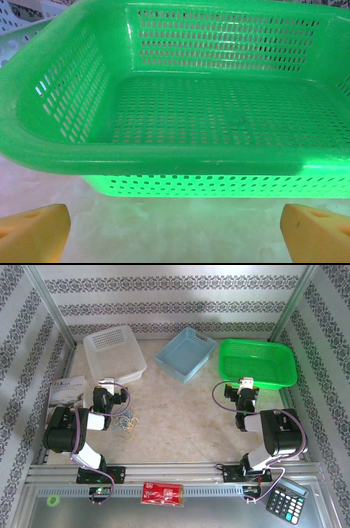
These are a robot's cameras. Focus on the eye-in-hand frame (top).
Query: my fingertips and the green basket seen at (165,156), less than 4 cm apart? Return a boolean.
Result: True
